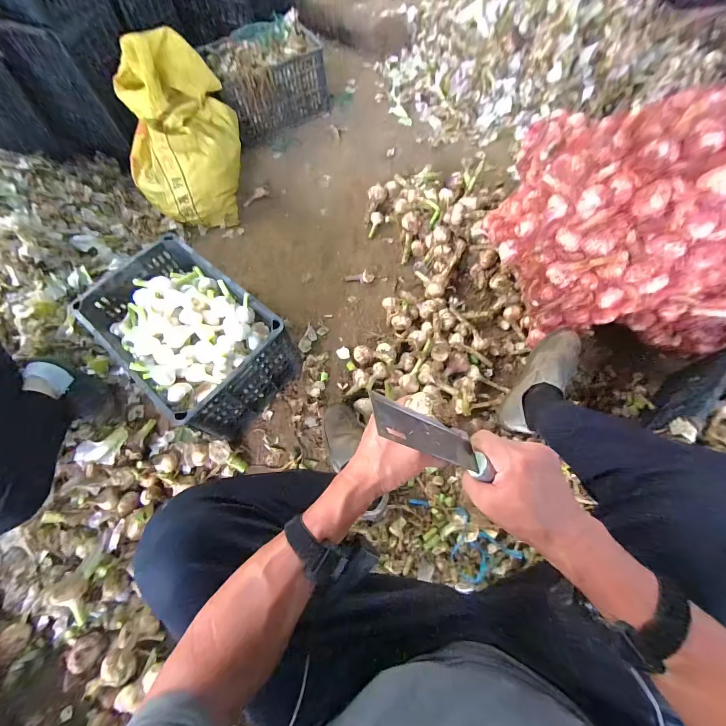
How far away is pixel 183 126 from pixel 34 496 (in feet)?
3.76

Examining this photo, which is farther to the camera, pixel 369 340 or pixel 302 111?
pixel 302 111

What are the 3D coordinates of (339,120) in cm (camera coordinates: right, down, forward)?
(-10.0, -105.4, 139.7)

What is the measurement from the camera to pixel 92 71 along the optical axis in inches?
39.78

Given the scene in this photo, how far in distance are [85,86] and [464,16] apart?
142.0cm

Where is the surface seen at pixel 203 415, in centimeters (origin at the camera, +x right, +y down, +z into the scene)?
(-34.2, 11.1, 68.6)

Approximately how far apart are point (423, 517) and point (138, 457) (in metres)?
0.74

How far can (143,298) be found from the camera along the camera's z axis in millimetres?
768

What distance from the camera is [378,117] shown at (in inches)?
54.23

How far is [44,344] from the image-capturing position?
855 millimetres

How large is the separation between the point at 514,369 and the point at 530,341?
0.09 meters

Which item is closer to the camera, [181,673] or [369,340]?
[181,673]

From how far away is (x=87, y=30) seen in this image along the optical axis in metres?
0.97

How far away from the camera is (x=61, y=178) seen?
3.581 feet

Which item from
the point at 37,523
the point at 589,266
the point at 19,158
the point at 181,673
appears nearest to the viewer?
the point at 181,673

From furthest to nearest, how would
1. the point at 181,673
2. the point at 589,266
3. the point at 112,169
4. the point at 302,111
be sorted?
the point at 302,111, the point at 112,169, the point at 589,266, the point at 181,673

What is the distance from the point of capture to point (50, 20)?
90.3 centimetres

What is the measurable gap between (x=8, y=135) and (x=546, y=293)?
1.76 metres

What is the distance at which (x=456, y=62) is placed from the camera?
130.3 cm

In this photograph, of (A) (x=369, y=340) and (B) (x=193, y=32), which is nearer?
(A) (x=369, y=340)

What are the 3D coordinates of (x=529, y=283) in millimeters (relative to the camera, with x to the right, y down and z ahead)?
(411, -196, 792)

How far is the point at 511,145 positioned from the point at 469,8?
22.41 inches

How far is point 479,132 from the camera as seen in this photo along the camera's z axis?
1.34 metres
